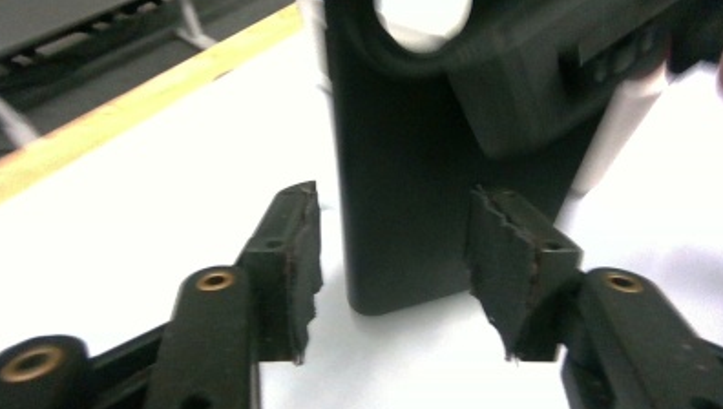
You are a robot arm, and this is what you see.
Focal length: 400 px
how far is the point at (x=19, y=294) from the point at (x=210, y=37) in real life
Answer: 180.2 cm
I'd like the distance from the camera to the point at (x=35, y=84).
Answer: 158.7 cm, roughly.
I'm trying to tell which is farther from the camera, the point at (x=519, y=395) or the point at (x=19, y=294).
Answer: The point at (x=19, y=294) sits farther back.
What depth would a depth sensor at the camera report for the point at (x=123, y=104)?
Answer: About 42.1 cm from the camera.
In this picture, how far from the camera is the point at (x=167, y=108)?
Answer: Depth: 37.9 cm.
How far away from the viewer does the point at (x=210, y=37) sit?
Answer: About 178.7 cm from the camera.
